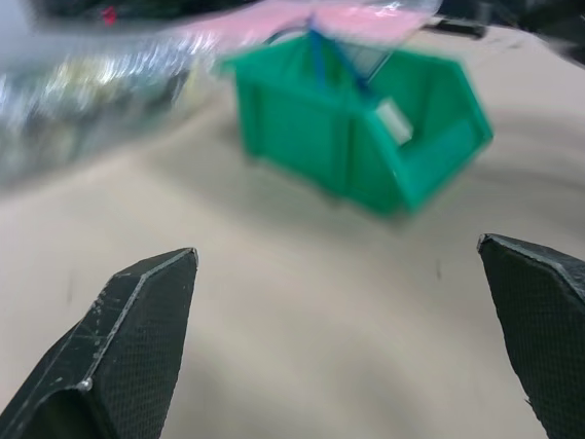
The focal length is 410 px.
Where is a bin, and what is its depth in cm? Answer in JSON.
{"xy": [369, 175], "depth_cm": 25.5}
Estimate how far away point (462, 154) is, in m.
0.279
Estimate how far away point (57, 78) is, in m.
0.313
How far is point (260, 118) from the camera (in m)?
0.309
